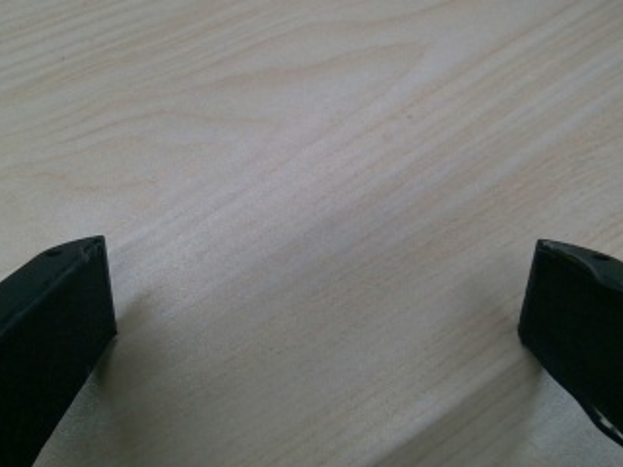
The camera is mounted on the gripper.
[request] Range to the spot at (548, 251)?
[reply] Somewhere near 8.1 centimetres.
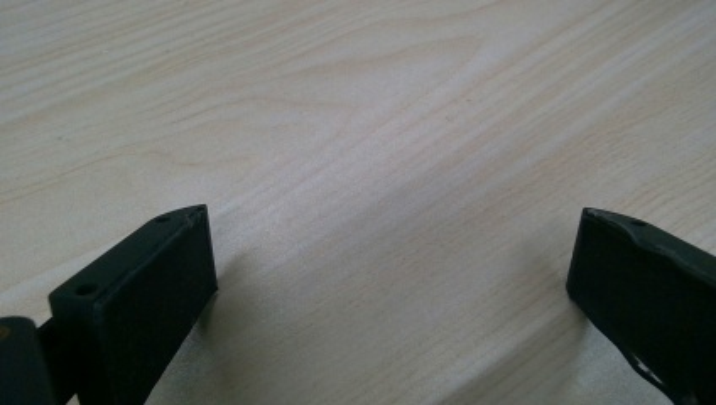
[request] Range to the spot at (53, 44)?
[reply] Somewhere near 14.0 centimetres.
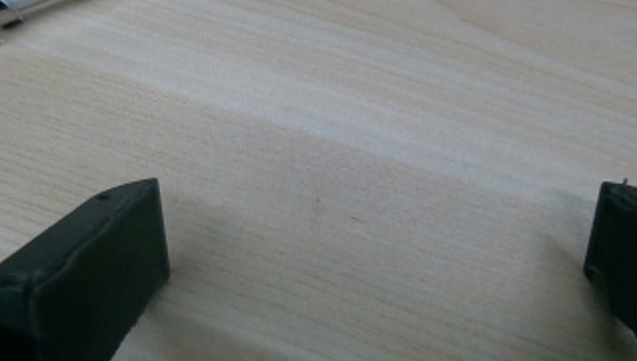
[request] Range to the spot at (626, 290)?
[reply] Somewhere near 7.4 centimetres.
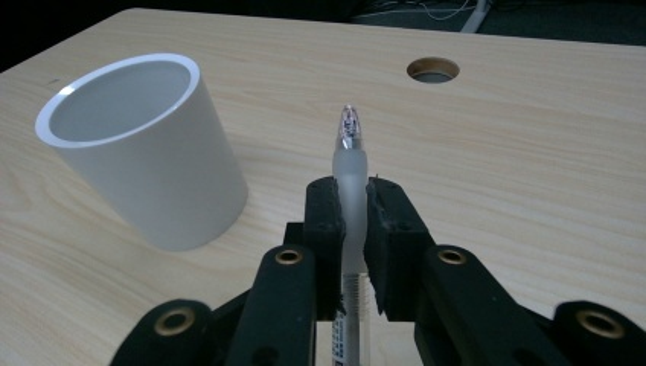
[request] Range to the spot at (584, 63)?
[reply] Somewhere near 30.5 centimetres.
